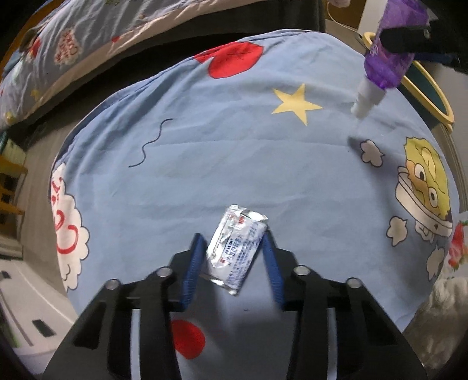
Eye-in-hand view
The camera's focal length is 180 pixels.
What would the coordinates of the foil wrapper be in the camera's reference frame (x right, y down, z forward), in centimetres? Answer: (-0.1, 3.6, 11.5)
